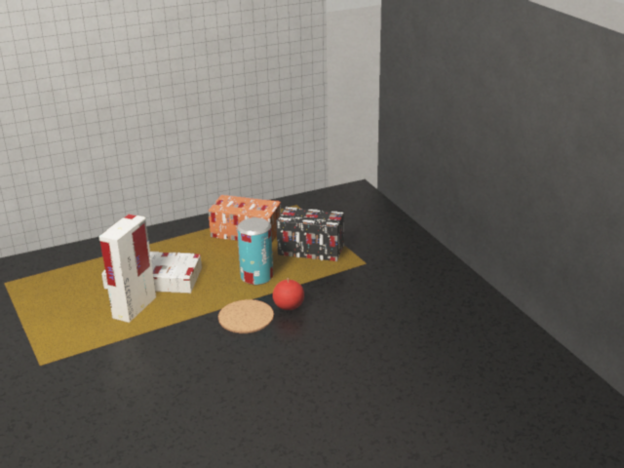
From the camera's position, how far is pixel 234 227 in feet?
5.978

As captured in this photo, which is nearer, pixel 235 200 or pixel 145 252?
pixel 145 252

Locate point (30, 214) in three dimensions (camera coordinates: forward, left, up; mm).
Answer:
(2038, 683, 49)

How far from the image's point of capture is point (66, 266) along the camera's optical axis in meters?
1.755

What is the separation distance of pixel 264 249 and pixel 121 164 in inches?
24.12

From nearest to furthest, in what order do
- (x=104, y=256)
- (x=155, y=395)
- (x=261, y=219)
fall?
(x=155, y=395), (x=104, y=256), (x=261, y=219)

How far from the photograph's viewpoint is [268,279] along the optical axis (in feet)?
5.512

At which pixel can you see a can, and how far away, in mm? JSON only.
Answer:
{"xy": [255, 251], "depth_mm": 1636}

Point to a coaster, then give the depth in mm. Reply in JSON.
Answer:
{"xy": [246, 316], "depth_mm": 1577}

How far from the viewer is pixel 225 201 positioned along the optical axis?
1.853 m

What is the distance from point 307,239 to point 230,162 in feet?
1.773

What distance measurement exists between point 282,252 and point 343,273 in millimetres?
147

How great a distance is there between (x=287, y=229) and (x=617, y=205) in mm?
673

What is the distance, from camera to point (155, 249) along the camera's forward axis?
181.2 centimetres

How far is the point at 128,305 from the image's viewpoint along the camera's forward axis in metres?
1.559

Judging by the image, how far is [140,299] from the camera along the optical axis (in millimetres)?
1596

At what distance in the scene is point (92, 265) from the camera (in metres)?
1.756

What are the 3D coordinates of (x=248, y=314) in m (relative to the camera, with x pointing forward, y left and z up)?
(1.583, 0.120, -0.152)

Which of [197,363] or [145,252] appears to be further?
[145,252]
